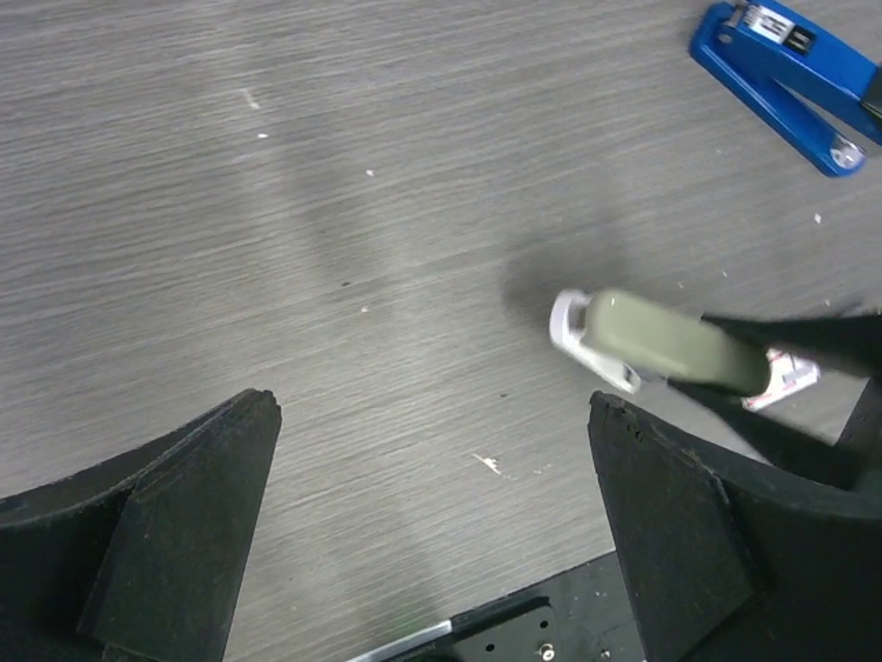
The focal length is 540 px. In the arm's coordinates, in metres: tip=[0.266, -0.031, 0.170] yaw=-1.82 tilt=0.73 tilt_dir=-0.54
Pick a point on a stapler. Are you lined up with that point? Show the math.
Stapler: pixel (779, 61)
Going straight down, the gripper lands at: (361, 316)
Gap right in the picture ≈ 0.225 m
Gap up in the picture ≈ 0.138 m
Picture right, in the arm's axes = (cos(yaw), sin(yaw)) = (cos(-1.82), sin(-1.82)) = (-0.247, -0.969)
Picture up, in the arm's axes = (-sin(yaw), cos(yaw)) = (0.969, -0.247)
Move = gap right * picture right + gap up * picture up = 0.225 * (-0.247, -0.969) + 0.138 * (0.969, -0.247) = (0.078, -0.252) m
Target = tip + move = (0.266, -0.031) + (0.078, -0.252) = (0.344, -0.283) m
Length of the move = sqrt(0.078^2 + (-0.252)^2) = 0.264 m
Lined up (within 0.02 m)? 0.264 >= 0.02, so no
